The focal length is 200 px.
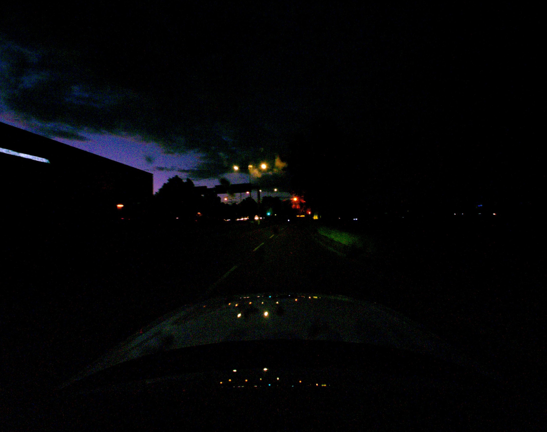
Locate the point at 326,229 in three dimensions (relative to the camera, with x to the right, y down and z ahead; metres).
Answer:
(3.16, 0.94, 13.23)

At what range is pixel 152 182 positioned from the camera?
6167 centimetres

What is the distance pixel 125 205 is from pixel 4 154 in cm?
2373

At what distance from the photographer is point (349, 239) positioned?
8.64 metres

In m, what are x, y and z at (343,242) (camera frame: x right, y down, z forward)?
(3.03, 1.27, 9.40)

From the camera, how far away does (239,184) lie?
125 ft

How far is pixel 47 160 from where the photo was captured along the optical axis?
34.3m

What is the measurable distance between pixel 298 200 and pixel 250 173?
378 inches

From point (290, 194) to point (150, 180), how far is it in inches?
1911

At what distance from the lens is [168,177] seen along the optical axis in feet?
186

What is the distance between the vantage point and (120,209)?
42.8m

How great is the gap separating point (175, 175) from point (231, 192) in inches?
1148

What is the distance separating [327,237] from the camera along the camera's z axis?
12072 mm

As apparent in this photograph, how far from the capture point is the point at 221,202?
72.8m

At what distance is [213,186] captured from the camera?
37.5m

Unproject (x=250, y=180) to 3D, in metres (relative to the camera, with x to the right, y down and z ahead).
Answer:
(-3.64, -4.64, 27.74)
